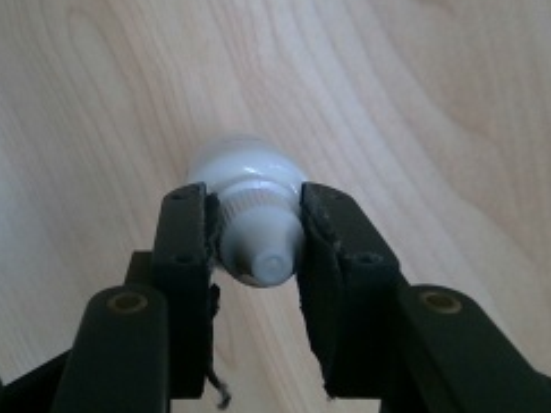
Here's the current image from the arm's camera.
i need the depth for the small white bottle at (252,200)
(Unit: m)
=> 0.101
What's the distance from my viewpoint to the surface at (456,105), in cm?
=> 20.0
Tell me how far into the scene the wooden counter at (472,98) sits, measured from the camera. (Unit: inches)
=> 7.9
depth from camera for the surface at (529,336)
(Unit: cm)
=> 23.0
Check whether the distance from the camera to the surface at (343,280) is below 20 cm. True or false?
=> True
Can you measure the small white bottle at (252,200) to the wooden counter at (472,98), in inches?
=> 5.3
